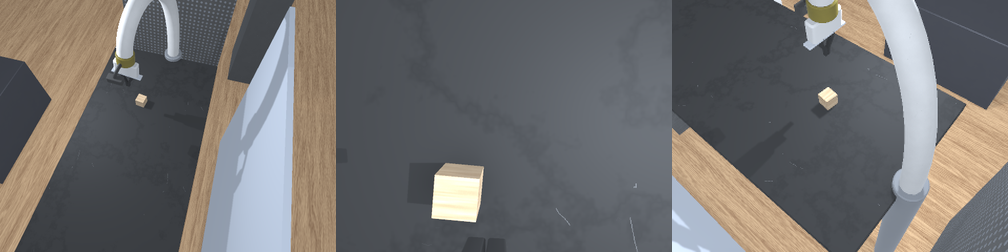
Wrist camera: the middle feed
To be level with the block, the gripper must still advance 111 mm.
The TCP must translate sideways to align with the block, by 40 mm to the left.
